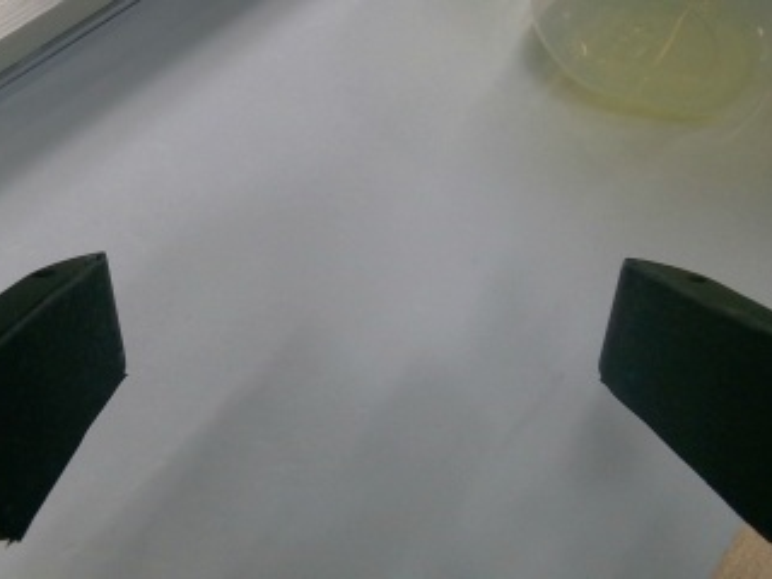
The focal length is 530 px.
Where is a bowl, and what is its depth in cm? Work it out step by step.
Pixel: (662, 54)
Edge pixels: (553, 60), (756, 60)
Span in pixels = 756 - 553 = 203 px
Actual span: about 6.2 cm
Distance from the camera = focal length * actual span / span in pixels = 530 * 6.2 / 203 = 16.2 cm
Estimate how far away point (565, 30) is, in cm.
18.0
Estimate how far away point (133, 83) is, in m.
0.186
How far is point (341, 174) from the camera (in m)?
0.159
